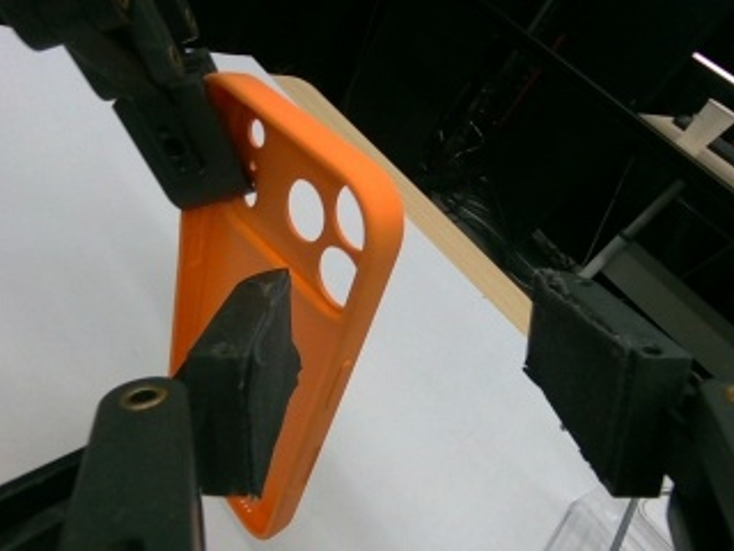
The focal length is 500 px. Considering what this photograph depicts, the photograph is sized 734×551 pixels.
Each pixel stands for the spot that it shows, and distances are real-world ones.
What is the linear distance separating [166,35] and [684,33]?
162.7cm

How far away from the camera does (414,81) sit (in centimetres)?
155.8

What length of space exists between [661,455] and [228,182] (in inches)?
4.85

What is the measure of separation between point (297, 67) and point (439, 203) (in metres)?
0.746

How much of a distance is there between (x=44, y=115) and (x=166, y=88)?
0.315 metres

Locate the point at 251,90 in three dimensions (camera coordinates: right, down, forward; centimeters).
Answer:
(-3.0, -4.9, 13.1)

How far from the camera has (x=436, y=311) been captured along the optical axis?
1.368 ft

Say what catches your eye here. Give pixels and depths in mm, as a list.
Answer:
- orange phone case (315, 354): 143 mm

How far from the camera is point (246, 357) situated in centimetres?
6.8

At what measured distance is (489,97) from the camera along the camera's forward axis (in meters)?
1.937

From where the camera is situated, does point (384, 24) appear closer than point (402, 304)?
No

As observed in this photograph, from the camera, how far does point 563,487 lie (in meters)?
0.341

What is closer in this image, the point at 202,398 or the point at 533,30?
the point at 202,398

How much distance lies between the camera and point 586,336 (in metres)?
0.079

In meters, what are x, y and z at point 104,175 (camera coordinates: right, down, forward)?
(-0.185, -0.070, 0.350)

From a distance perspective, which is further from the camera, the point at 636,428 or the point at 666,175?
the point at 666,175

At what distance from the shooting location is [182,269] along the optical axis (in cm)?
17.3

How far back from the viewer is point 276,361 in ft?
0.271
